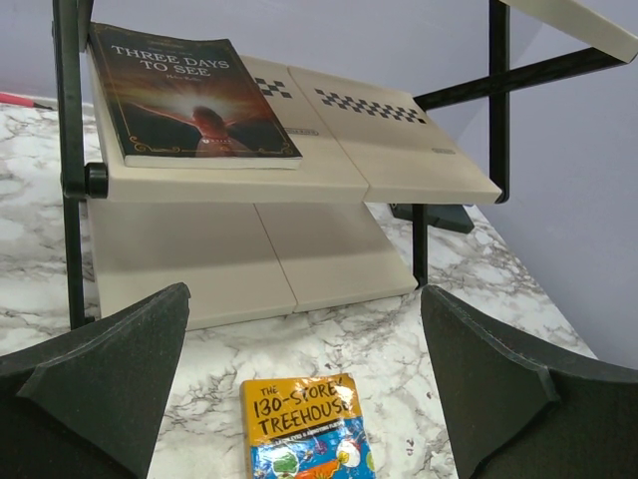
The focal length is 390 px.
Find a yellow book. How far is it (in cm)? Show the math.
Location: (304, 433)
Edge pixels: (245, 433), (363, 426)
Size in the image = √((363 - 245)² + (433 - 426)²) = 118 px
Real size ≈ 13.1 cm
Depth = focal length × real size / size in the image = 390 × 13.1 / 118 = 43.3 cm
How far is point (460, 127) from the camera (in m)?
1.05
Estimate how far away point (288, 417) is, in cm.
41.6
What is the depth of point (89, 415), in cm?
8.5
